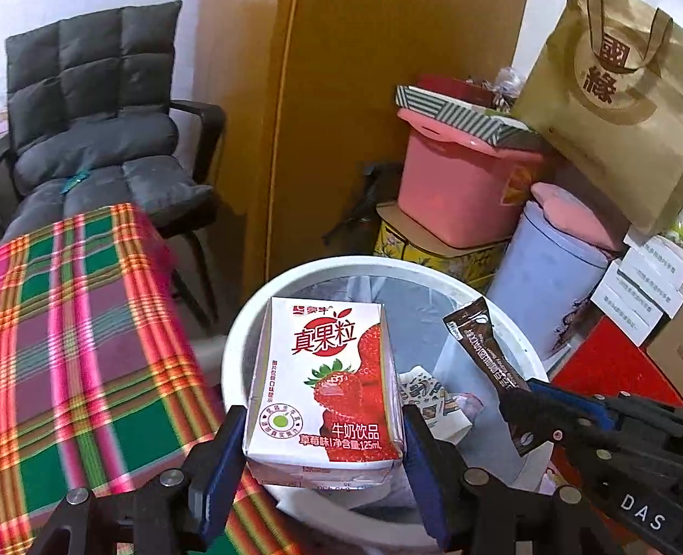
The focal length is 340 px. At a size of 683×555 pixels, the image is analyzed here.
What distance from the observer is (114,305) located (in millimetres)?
218

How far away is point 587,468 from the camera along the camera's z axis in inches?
3.34

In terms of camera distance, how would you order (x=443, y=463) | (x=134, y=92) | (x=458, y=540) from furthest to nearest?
(x=134, y=92)
(x=443, y=463)
(x=458, y=540)

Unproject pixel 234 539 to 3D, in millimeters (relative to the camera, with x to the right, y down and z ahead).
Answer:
(-50, 121, 115)

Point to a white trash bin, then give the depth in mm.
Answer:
[242,333], 212 mm

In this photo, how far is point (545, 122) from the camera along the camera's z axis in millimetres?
412

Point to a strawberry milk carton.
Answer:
[329, 379]

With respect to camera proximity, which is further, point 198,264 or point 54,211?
point 198,264

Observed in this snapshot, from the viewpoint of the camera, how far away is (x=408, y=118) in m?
0.512

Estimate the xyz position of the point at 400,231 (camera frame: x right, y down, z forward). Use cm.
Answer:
(10.7, -8.3, 59.6)

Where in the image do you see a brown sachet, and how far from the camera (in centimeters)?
(482, 352), 16.5 centimeters

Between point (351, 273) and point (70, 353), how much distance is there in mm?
244

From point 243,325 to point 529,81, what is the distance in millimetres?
556

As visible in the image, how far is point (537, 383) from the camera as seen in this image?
0.510 ft

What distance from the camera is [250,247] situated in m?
0.650

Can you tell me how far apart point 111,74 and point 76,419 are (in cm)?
74.2

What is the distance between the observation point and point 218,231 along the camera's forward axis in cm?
80.0

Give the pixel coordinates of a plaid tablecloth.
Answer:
(29,368)

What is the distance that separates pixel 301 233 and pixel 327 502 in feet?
1.789

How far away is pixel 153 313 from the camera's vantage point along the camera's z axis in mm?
220

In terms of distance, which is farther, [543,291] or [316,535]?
[543,291]
